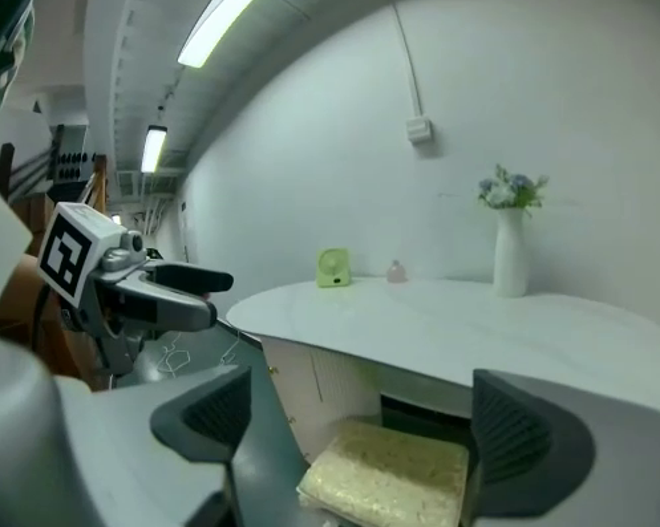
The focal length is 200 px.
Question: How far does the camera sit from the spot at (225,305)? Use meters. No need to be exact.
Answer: 2.19 meters

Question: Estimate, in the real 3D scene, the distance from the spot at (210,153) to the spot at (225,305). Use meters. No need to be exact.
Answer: 1.73 meters

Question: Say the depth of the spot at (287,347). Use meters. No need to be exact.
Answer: 0.53 meters

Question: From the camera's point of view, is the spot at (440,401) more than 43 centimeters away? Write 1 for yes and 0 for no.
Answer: 1

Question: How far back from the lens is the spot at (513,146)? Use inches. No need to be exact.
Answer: 18 inches

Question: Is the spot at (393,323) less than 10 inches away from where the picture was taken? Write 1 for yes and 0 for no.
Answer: 0

